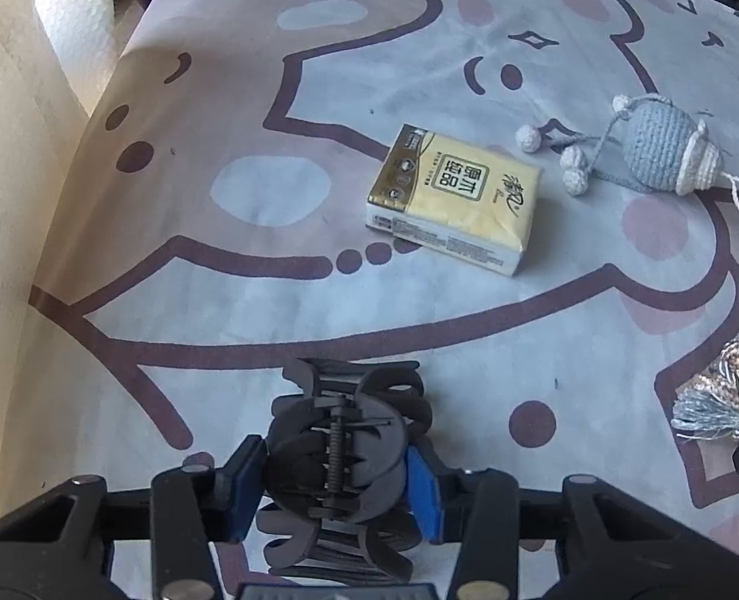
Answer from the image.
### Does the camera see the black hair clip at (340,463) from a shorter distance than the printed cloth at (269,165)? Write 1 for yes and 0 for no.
1

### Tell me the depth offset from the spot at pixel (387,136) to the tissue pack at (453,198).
-50 millimetres

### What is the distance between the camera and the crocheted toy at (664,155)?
224 millimetres

